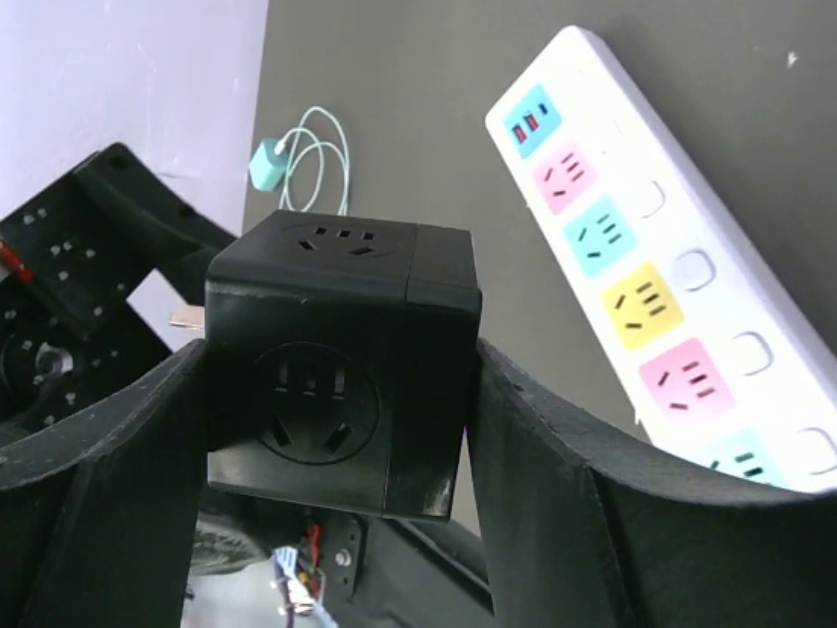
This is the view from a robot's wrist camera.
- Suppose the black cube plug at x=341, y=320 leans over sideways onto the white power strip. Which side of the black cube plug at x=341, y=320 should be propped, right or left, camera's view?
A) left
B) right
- B
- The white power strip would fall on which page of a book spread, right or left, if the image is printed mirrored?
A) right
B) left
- B
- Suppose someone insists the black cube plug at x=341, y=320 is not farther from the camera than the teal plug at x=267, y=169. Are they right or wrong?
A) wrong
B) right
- B
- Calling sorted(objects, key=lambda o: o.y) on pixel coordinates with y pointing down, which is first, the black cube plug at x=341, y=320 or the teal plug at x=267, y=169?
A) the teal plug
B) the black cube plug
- A
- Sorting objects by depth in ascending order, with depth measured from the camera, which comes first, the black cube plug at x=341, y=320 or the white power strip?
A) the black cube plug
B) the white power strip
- A
